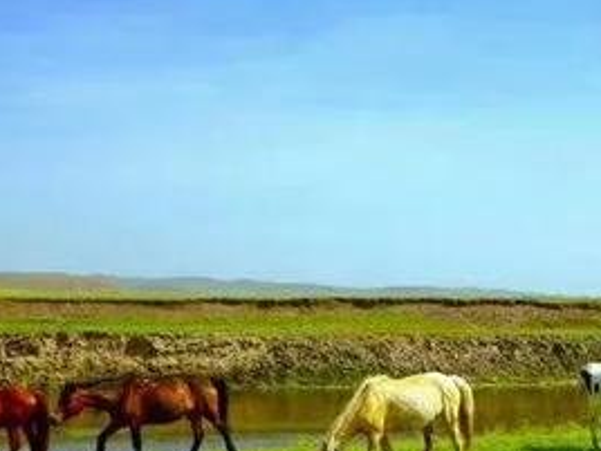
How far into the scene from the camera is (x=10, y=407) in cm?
2497

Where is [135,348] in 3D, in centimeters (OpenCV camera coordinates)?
(-744, 562, 5609)

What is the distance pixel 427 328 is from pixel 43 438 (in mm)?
38768

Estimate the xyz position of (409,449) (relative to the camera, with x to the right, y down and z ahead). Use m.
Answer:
(2.42, 4.98, 26.74)

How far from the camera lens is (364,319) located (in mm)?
65706

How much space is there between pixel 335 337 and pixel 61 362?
500 inches

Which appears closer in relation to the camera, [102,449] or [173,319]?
[102,449]

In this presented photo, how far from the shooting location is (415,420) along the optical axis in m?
20.4

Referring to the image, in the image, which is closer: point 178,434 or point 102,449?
point 102,449

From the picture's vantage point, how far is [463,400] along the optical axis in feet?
70.9

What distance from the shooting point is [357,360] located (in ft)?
186

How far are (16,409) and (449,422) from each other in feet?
30.0

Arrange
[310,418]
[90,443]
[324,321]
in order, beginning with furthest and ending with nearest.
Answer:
[324,321]
[310,418]
[90,443]

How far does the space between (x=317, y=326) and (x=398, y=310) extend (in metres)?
9.12

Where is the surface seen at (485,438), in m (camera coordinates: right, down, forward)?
(4.51, 5.20, 29.19)

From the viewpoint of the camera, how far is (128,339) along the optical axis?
2222 inches

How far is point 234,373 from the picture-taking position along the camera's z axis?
5499 centimetres

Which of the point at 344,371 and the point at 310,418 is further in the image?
the point at 344,371

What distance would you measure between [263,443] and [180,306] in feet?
119

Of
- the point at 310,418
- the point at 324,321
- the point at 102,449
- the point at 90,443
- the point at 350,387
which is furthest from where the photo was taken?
the point at 324,321

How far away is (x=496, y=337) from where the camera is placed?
59.6 m

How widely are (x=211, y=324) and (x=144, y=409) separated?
37557mm

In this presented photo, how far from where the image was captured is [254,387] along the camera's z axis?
176ft
